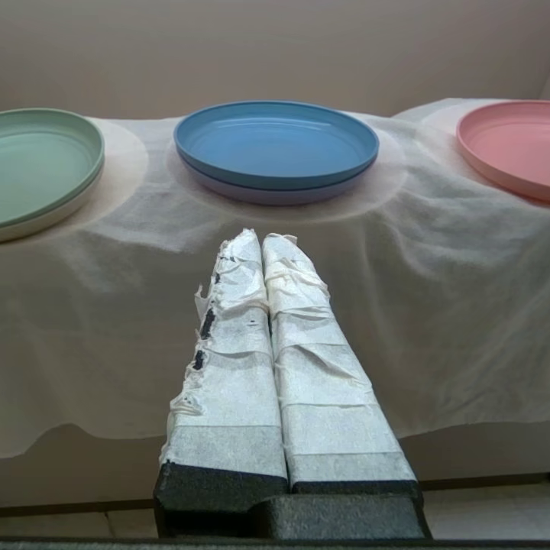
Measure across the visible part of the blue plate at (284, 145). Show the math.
Actual size ≈ 19.4 cm
Edges: (176, 145), (378, 145)
Size in the image = 378 - 176 = 202 px
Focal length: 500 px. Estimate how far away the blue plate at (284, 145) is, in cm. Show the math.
Distance from the camera = focal length * actual size / size in the image = 500 * 19.4 / 202 = 48.0 cm
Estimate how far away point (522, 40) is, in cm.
64.8
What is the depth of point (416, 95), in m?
0.690
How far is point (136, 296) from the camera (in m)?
0.413
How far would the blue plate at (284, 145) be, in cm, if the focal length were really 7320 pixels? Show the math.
Distance from the camera = focal length * actual size / size in the image = 7320 * 19.4 / 202 = 703.0 cm
